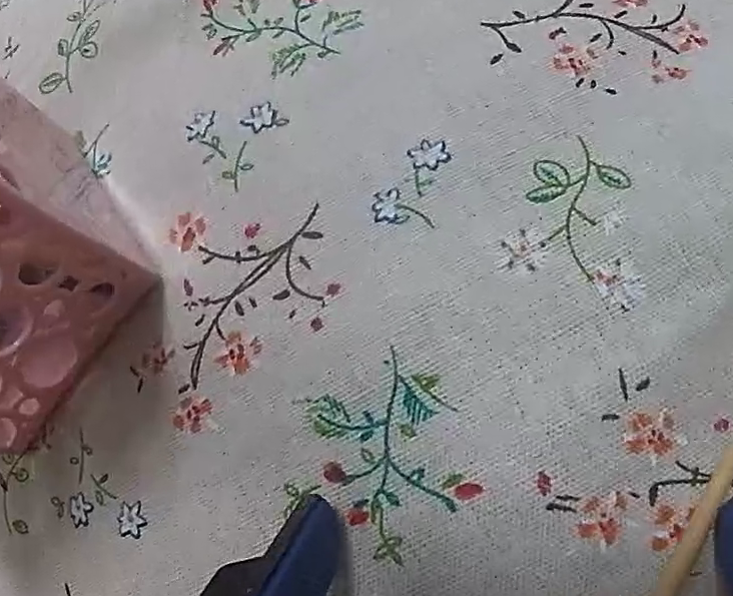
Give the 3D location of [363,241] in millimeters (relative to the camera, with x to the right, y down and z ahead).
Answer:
(-1, -12, 137)

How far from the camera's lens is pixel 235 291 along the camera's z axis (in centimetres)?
14.4

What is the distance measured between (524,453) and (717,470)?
0.039 metres

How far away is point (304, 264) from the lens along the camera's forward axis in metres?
0.140

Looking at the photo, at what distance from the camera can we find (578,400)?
11.5 centimetres

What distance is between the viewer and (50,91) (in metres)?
0.179

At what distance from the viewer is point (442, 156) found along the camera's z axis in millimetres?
137

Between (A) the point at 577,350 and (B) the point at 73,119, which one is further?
(B) the point at 73,119

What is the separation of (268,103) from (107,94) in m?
0.060

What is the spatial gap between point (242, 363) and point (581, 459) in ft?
0.251

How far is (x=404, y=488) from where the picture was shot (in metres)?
0.120

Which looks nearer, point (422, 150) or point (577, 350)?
point (577, 350)

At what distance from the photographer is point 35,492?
148mm

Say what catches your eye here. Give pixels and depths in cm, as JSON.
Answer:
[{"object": "desk", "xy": [631, 174], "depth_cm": 12.4}]

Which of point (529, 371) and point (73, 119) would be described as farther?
point (73, 119)

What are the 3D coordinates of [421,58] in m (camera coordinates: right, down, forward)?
(0.011, -0.060, 0.147)

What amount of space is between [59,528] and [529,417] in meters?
0.125

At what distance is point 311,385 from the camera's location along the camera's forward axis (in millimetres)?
132
